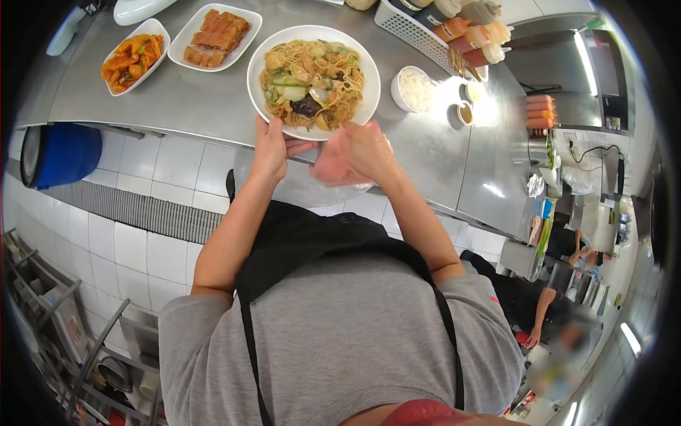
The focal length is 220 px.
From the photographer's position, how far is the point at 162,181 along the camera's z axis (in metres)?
0.94

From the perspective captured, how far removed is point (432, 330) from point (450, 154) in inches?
18.74

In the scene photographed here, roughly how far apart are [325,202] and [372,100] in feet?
1.74

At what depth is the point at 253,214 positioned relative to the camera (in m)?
0.29

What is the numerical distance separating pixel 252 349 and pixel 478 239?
247.5 centimetres

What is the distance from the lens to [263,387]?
119 millimetres

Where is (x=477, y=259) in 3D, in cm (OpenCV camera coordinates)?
(136.4, 39.5, 176.5)

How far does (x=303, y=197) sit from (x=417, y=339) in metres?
0.71

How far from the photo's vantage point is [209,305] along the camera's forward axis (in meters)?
0.22

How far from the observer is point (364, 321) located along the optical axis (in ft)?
0.60

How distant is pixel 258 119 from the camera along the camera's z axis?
306 millimetres

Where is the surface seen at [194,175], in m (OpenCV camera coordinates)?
(-0.771, -0.238, 0.991)

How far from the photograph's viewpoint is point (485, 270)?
1.69m

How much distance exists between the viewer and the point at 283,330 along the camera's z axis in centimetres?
16.0

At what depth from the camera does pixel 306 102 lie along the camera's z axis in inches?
11.86

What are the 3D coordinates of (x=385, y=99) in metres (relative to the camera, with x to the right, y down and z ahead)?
(0.110, -0.262, 0.421)

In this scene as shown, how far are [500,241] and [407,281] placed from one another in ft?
9.16

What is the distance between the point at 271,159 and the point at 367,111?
19.1 cm
